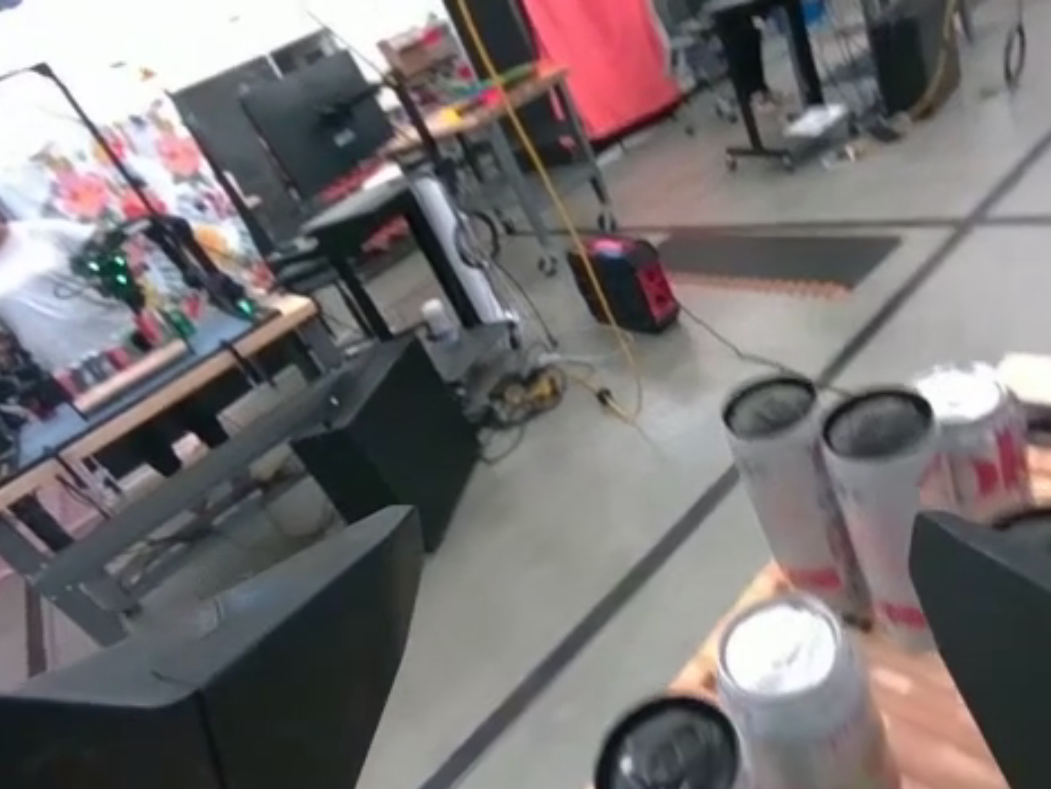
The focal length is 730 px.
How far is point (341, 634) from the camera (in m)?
0.08
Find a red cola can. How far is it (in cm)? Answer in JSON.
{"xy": [973, 404], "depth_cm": 38.9}
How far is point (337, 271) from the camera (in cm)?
313.7
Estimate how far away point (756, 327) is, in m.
2.92
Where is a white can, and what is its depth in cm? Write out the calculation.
Pixel: (878, 429)
Opposite edges: (848, 534), (952, 503)
Size in pixels = sqrt((952 - 848)**2 + (534 - 503)**2) = 109 px
Physical size ~ 5.3 cm
Depth = focal length * physical size / size in pixels = 730 * 5.3 / 109 = 35.5 cm
